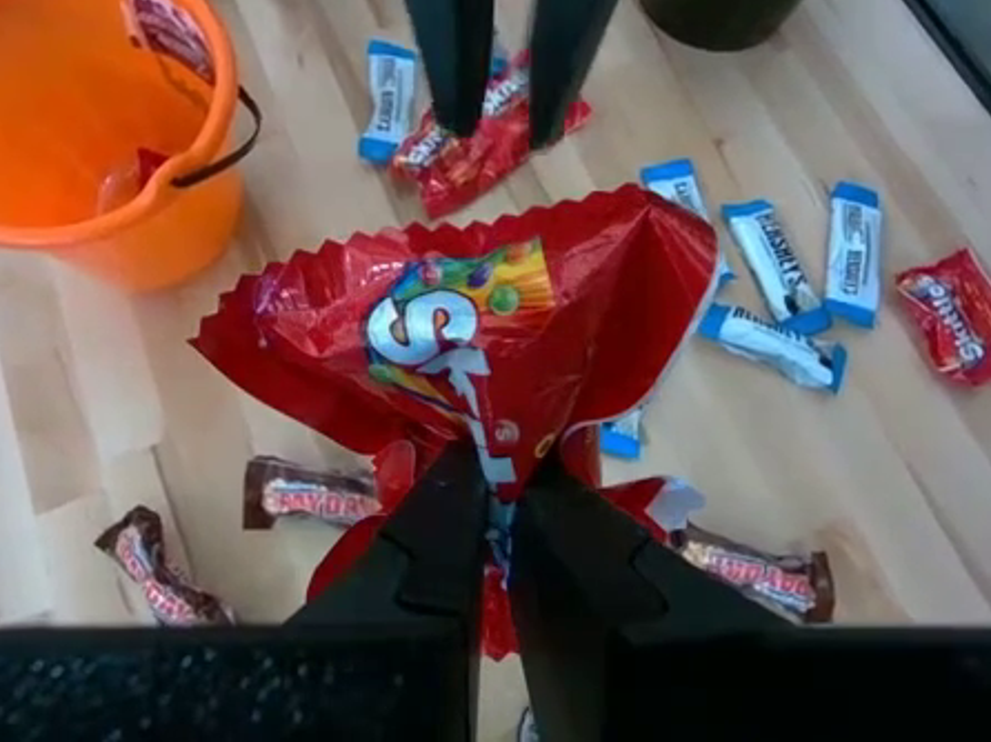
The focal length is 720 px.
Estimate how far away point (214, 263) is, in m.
0.462
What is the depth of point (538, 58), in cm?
11.3
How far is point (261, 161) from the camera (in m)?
0.485
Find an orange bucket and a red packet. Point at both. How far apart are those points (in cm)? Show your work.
Orange bucket: pixel (65, 123), depth ≈ 44.3 cm
Red packet: pixel (476, 332), depth ≈ 8.7 cm
Offset in the image plane ≈ 26.9 cm
Depth offset = 44.3 - 8.7 = 35.6 cm
Total distance = √(offset in the image plane² + depth offset²) = √(26.9² + 35.6²) = 44.6 cm
